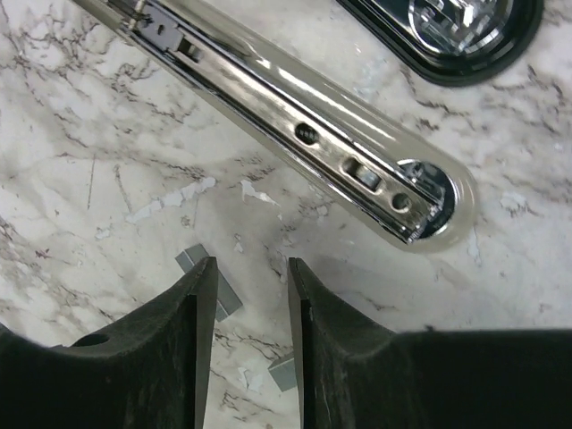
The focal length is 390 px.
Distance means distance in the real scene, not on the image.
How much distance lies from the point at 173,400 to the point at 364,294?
98 millimetres

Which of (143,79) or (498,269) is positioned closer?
(498,269)

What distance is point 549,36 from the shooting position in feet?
0.40

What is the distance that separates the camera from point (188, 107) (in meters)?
0.17

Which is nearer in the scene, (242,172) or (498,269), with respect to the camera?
(498,269)

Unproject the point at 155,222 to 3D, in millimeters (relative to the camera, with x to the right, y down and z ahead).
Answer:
(-67, 4, 194)

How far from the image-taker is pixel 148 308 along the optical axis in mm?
92

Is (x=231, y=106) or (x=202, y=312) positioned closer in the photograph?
(x=202, y=312)

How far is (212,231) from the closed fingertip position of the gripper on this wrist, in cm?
4.2

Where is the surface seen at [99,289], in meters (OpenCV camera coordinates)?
(-0.108, 0.043, 0.219)

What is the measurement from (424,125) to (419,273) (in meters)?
0.06

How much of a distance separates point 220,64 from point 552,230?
0.13 m

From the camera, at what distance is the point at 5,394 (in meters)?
0.03

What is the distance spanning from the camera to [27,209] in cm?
23.2

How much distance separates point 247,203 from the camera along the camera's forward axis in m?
0.17

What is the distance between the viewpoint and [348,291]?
16.2 cm

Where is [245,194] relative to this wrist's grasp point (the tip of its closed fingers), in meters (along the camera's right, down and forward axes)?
(-0.006, -0.029, 0.023)

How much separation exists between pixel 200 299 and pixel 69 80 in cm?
16.2

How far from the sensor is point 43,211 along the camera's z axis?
0.744ft

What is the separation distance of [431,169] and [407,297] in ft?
0.17

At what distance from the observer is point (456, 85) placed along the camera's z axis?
0.13 m

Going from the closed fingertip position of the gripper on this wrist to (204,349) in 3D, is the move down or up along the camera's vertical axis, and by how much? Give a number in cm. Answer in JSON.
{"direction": "down", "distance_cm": 2.0}

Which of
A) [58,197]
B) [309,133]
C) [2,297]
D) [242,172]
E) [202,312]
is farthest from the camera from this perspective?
[2,297]

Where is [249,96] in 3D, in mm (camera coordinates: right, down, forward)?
(-13, -41, 134)

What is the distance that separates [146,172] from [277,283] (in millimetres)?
86

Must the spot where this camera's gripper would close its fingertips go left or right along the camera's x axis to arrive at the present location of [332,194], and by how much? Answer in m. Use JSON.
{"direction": "right", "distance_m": 0.027}

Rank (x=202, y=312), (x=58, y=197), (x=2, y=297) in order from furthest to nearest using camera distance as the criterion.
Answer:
1. (x=2, y=297)
2. (x=58, y=197)
3. (x=202, y=312)
